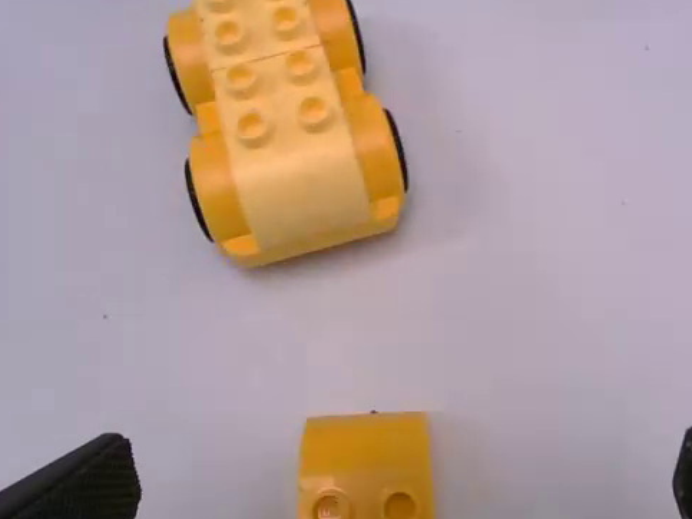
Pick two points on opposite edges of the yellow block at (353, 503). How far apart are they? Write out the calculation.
Physical size: about 3.0 cm
Endpoints: (298, 503), (433, 503)
Size in the image = 433 - 298 = 135 px
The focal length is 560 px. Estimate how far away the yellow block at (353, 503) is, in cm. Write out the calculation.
Distance = focal length * physical size / size in the image = 560 * 3.0 / 135 = 12.4 cm
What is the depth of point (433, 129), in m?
0.19
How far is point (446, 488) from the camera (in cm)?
14.9
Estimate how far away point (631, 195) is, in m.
0.18
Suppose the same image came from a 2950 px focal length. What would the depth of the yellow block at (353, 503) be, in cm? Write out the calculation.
Distance = focal length * physical size / size in the image = 2950 * 3.0 / 135 = 65.6 cm
